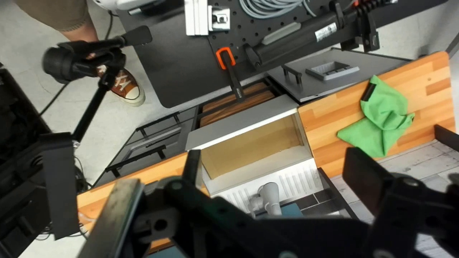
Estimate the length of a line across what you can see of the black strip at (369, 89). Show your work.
Real size ≈ 5.1 cm
Edges: (363, 100), (373, 84)
Size in pixels = sqrt((373 - 363)^2 + (100 - 84)^2) = 19 px
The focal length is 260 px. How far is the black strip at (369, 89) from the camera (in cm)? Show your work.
Distance = focal length * real size / size in pixels = 260 * 5.1 / 19 = 69.8 cm
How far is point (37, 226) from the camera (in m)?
1.07
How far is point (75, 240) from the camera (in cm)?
155.9
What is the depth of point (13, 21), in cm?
116.3
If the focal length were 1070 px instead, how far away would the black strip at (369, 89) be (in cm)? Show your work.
Distance = focal length * real size / size in pixels = 1070 * 5.1 / 19 = 287.2 cm
